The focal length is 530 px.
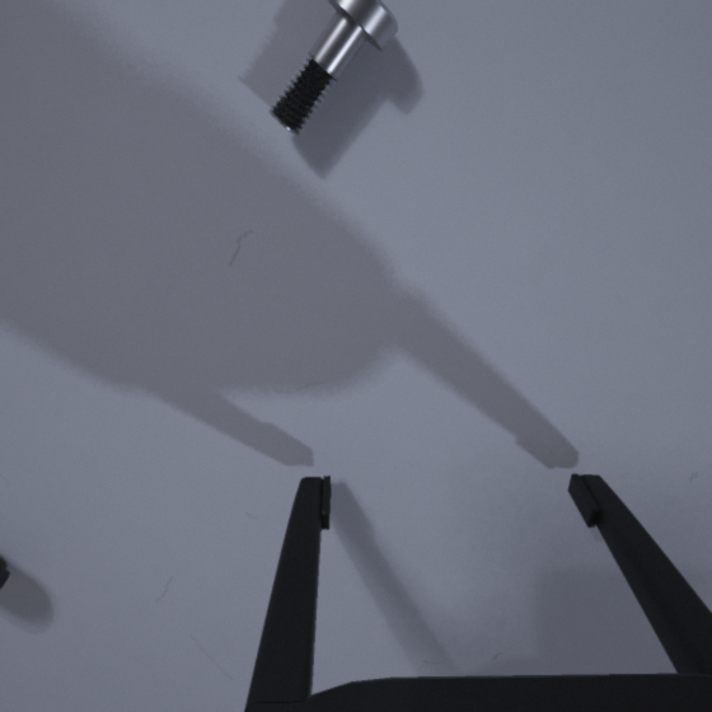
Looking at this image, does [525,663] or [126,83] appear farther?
[525,663]

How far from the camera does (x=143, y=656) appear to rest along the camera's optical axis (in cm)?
19.8

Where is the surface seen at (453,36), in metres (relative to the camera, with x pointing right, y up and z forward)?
(0.021, 0.068, 0.112)

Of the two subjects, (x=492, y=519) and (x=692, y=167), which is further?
(x=492, y=519)

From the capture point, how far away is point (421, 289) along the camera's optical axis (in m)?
0.136

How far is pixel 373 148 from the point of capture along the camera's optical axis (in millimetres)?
121

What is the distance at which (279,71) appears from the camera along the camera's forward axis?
115 mm

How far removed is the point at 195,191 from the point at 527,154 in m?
0.078

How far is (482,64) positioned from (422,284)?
0.165 feet

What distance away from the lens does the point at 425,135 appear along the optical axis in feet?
0.394

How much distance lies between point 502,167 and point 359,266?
0.041 m

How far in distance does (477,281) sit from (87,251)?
0.098 meters

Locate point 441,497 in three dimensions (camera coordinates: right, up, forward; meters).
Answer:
(0.027, -0.044, 0.165)

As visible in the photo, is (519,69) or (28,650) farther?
(28,650)

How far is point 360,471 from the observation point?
0.527 ft

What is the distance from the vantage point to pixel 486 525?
17.0 centimetres

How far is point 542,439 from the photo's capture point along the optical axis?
15.6 cm
